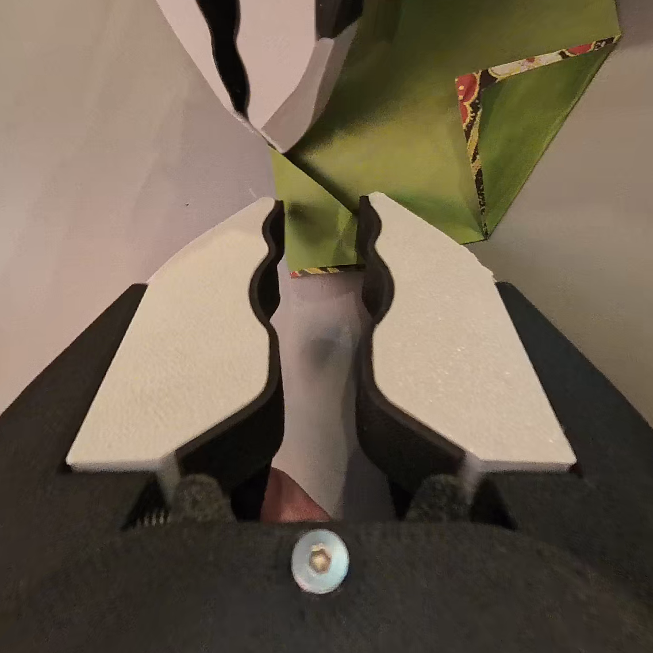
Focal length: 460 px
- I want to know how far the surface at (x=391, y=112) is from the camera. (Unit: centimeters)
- 13.4 centimeters.
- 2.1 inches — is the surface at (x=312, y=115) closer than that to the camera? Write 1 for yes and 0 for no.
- 0
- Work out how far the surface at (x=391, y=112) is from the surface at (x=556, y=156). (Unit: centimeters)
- 4.9 centimeters.
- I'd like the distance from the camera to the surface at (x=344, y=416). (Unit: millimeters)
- 152 millimeters.
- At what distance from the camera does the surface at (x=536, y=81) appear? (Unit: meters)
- 0.118 meters.
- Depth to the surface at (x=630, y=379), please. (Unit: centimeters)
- 12.5 centimeters.
